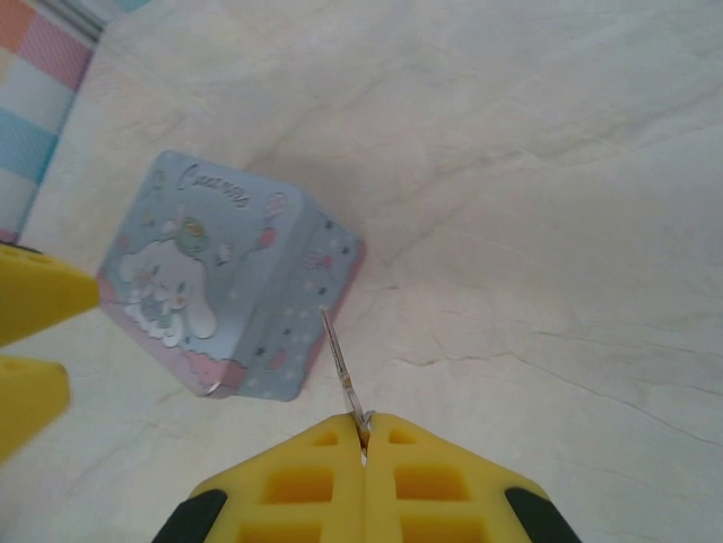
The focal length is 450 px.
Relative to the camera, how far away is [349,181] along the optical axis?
334mm

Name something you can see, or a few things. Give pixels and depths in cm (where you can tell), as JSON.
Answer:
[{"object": "pale blue cartoon tin", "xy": [215, 283], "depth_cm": 26.2}, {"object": "key", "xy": [341, 368]}]

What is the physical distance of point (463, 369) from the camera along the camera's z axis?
0.246m

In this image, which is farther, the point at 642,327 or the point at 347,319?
the point at 347,319

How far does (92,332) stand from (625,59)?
0.510m

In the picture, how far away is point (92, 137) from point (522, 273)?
62.0 cm

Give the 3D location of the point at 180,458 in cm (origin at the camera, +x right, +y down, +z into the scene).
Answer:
(-13.4, 14.2, 33.7)

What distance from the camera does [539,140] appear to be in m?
0.264

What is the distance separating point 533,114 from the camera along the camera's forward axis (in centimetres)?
27.1

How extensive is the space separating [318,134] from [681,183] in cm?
25.5

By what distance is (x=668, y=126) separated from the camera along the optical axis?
229 mm

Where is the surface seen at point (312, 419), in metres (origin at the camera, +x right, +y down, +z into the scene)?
(-0.028, 0.094, 0.287)

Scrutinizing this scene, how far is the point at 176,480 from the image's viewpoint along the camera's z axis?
331mm

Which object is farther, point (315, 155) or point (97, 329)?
point (97, 329)

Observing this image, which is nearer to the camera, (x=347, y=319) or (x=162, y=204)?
(x=347, y=319)

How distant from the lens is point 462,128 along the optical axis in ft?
0.970

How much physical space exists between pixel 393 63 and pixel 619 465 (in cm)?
30.6

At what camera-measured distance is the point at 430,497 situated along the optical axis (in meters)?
0.074
